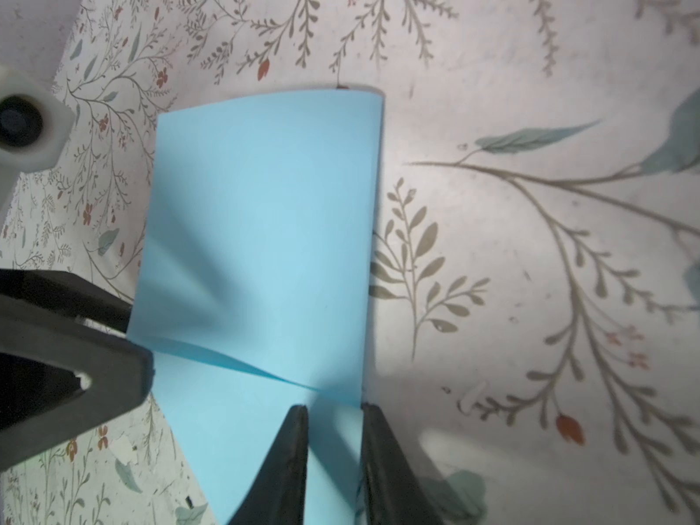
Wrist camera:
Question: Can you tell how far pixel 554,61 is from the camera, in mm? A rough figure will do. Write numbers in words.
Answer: eighty-seven millimetres

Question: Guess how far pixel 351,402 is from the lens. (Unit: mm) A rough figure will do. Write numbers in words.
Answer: one hundred millimetres

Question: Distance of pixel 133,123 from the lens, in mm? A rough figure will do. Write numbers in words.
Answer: two hundred fourteen millimetres

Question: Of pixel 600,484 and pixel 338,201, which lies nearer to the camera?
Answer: pixel 600,484

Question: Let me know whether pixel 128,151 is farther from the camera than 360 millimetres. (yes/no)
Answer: no

